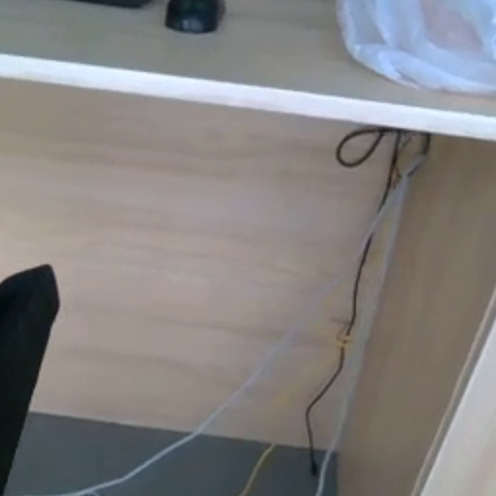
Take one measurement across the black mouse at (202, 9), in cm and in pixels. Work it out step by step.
Physical span ≈ 5.2 cm
Edges: (168, 9), (224, 9)
Span in pixels = 224 - 168 = 56 px
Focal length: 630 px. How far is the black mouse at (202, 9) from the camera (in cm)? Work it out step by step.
Depth = focal length × physical span / span in pixels = 630 × 5.2 / 56 = 58.5 cm
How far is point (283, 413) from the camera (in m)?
1.28
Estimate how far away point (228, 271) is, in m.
1.08
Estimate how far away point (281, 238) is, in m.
1.02
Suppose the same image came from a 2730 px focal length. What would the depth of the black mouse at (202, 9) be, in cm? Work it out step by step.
Depth = focal length × physical span / span in pixels = 2730 × 5.2 / 56 = 253.5 cm
